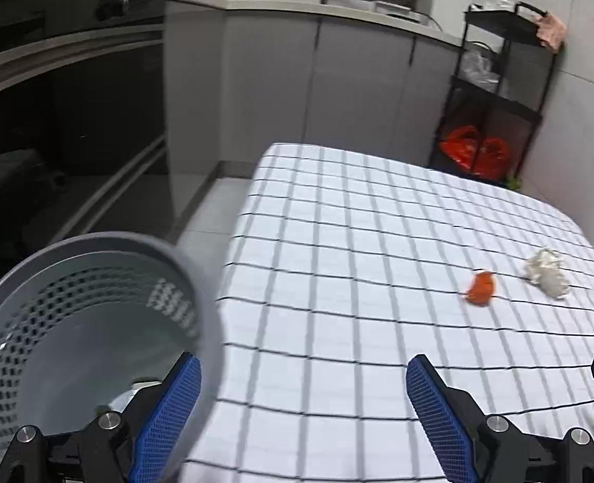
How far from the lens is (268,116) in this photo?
4.003 ft

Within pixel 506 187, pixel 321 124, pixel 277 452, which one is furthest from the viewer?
pixel 321 124

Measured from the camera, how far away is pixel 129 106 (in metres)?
0.557

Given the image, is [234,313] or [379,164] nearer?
[234,313]

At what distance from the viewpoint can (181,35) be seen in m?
0.698

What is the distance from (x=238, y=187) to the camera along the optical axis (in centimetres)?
133.7

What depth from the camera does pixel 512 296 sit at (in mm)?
310

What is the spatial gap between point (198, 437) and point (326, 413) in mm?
88

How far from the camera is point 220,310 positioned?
25.7 centimetres

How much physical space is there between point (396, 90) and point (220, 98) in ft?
2.262

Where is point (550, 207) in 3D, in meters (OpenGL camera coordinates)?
(0.575, 0.095, -0.559)

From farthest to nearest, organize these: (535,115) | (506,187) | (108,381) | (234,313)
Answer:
(506,187), (535,115), (108,381), (234,313)

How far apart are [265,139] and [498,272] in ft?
3.647

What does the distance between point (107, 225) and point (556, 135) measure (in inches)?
46.93

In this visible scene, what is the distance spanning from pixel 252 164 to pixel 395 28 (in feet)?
2.685

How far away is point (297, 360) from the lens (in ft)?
0.748

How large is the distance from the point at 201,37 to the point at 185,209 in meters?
0.578

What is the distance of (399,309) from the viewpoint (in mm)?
281

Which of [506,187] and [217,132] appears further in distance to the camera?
[217,132]

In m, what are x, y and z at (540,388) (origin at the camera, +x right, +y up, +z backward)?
(0.230, -0.131, -0.210)

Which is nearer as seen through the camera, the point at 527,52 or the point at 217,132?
the point at 527,52

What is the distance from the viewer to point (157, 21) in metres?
0.553

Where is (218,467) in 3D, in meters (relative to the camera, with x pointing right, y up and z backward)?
(-0.049, -0.136, -0.154)
